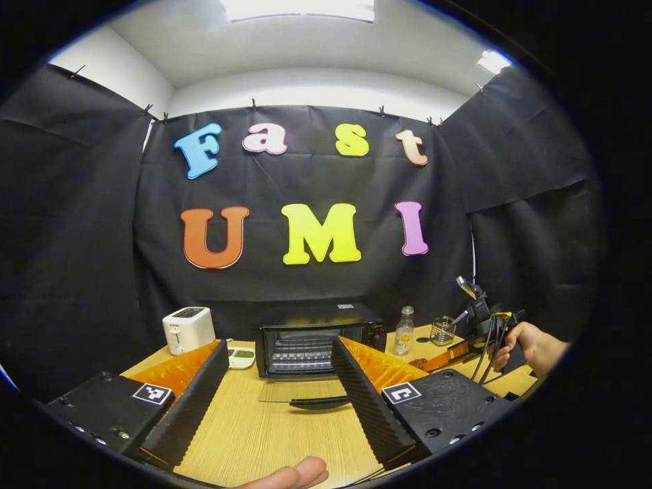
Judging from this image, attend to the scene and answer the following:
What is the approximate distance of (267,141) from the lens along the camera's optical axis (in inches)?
36.40

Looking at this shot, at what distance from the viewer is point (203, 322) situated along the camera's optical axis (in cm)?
57.8

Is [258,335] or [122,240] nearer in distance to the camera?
[258,335]

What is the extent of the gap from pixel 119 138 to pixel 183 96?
73.4 centimetres

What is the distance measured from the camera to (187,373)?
75mm

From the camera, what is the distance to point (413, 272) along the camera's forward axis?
0.944 meters

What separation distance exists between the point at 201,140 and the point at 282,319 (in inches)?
40.47

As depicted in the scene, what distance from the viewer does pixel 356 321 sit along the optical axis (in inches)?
19.00

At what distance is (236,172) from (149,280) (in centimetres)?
68.9

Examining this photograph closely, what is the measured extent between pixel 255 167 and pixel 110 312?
0.951m

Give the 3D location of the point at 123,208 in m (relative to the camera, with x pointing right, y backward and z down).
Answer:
(-0.809, -0.585, -0.179)

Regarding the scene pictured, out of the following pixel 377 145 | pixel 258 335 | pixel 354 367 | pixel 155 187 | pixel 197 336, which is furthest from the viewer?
pixel 377 145

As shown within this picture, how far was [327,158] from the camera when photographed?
95.7 centimetres

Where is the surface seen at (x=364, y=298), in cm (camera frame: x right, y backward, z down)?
(16.9, -88.8, 25.5)

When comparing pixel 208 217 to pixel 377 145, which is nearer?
pixel 208 217

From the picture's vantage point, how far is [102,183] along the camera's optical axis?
46.1 centimetres

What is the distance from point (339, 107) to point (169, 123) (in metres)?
0.972

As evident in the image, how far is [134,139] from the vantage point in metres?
0.586

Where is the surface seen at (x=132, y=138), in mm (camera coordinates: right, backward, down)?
(-839, -571, -581)

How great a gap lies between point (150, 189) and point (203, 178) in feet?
0.849

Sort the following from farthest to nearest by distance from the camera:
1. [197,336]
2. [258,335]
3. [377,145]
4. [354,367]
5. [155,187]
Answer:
[377,145], [155,187], [197,336], [258,335], [354,367]

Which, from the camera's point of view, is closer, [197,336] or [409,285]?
[197,336]

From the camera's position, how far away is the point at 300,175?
0.927m
